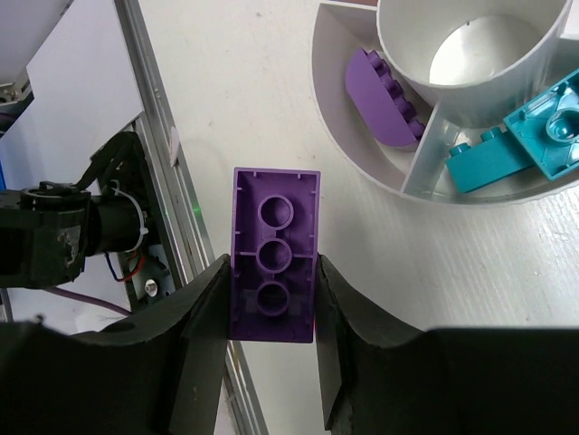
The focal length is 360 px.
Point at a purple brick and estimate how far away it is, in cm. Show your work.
Location: (276, 201)
Opposite edges: (270, 341), (277, 170)
Size in pixels = sqrt((277 - 270)^2 + (341 - 170)^2) = 171 px
Real size ≈ 6.6 cm
Depth = focal length * real size / size in pixels = 360 * 6.6 / 171 = 13.9 cm
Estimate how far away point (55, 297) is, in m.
0.551
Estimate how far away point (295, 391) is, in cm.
31.9
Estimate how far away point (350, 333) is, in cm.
7.1
